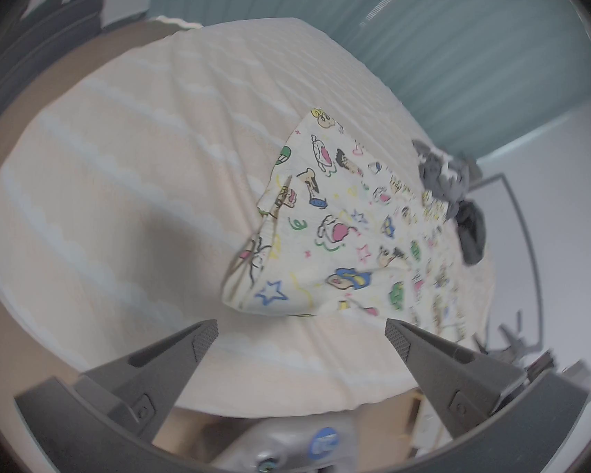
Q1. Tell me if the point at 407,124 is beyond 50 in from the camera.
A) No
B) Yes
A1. A)

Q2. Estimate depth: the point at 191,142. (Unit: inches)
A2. 6 in

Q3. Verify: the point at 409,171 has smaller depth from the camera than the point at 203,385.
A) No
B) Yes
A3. A)

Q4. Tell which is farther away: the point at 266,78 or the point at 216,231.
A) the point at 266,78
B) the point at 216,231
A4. A)

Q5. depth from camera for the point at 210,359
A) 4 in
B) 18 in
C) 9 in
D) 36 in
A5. A)

